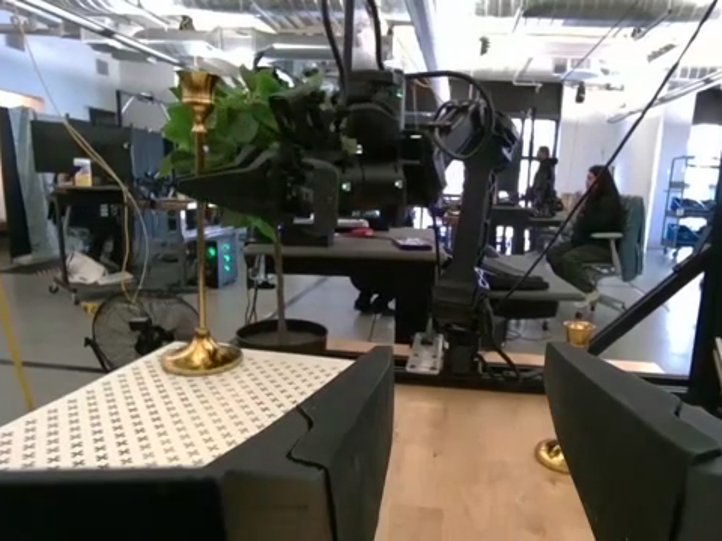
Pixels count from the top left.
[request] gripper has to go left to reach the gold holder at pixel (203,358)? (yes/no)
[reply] Yes
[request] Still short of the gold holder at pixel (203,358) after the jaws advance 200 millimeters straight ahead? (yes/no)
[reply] Yes
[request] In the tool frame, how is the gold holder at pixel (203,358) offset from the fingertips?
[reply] 196 millimeters left, 152 millimeters down, 267 millimeters forward
